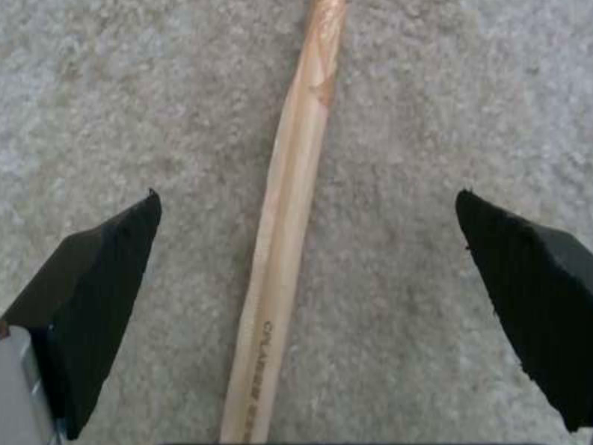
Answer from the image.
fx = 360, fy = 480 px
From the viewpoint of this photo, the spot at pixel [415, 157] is 14.2 centimetres away.
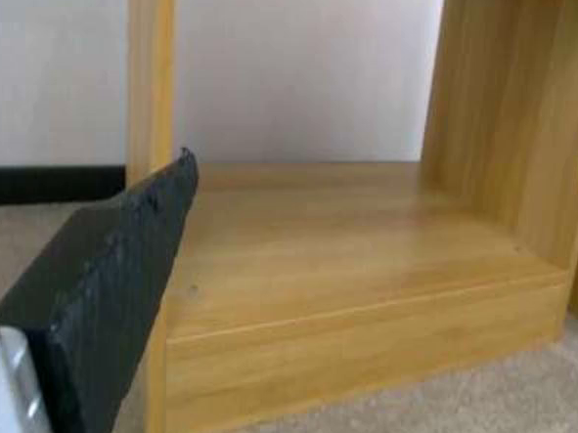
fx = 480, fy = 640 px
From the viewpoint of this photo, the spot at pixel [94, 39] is 76.4 centimetres away.
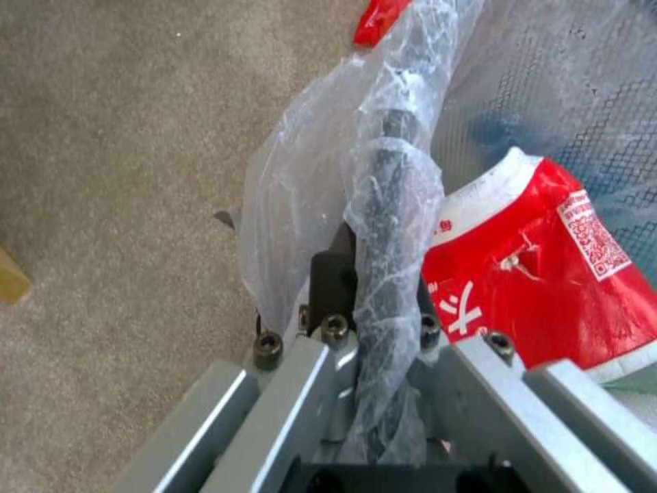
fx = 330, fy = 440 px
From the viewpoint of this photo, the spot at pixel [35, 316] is 35.7 centimetres away.
